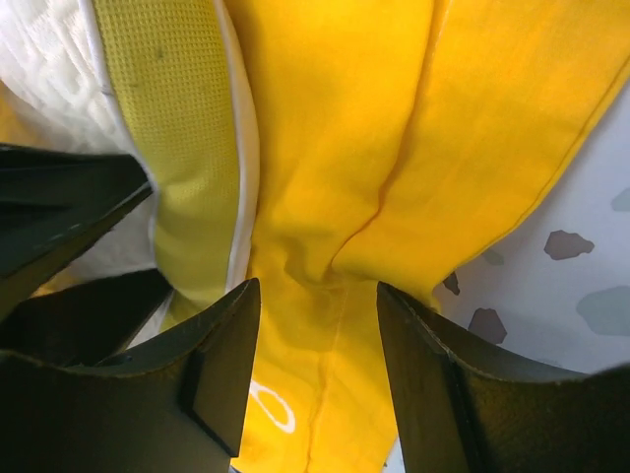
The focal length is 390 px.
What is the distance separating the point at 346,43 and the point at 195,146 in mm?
55

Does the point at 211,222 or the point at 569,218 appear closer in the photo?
the point at 569,218

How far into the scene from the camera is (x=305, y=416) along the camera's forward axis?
0.684 feet

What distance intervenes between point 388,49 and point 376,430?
0.160 metres

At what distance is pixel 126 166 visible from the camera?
152mm

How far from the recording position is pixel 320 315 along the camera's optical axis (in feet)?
0.541

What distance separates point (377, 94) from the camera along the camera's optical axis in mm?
104

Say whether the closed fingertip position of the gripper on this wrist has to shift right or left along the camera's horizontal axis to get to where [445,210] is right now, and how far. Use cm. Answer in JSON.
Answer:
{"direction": "right", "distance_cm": 3.7}

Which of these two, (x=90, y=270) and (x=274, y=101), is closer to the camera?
(x=274, y=101)

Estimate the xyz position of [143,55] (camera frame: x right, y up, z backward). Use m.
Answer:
(-0.048, 0.050, -0.102)

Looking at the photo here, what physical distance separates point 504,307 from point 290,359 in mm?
107

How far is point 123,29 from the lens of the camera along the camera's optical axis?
9.7cm

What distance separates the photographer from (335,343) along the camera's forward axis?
0.553 feet

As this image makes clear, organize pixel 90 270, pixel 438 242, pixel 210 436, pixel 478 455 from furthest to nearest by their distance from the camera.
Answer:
pixel 90 270 > pixel 438 242 > pixel 210 436 > pixel 478 455

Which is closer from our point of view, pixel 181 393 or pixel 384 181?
pixel 181 393

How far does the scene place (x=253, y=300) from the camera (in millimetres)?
134

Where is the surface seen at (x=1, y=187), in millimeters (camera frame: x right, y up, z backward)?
(-109, 19, -129)

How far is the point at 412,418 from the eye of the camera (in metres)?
0.098

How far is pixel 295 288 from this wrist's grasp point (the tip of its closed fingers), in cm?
1.8

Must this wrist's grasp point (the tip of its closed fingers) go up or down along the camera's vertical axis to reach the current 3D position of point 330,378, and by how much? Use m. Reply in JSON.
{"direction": "down", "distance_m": 0.046}

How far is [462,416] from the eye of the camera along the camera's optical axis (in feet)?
0.207

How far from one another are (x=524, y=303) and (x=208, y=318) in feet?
0.297

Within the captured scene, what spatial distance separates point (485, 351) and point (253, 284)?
0.272 ft

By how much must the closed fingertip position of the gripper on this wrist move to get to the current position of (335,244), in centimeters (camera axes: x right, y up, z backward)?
(0.6, 1.7, 1.3)

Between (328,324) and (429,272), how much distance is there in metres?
0.060

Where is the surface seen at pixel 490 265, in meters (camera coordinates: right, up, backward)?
(0.050, -0.007, -0.115)

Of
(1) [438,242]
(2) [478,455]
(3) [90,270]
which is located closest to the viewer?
(2) [478,455]
